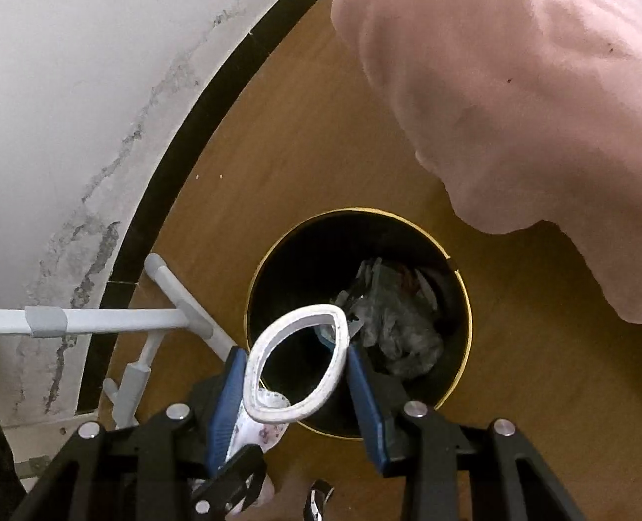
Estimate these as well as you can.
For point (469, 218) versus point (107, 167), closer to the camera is point (469, 218).
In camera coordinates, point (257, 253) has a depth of 26.8 in.
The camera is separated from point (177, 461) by 2.1 in.
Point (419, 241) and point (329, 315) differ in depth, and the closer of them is point (329, 315).
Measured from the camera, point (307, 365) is 16.3 in away.
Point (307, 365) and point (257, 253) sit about 13.3 in from each other.
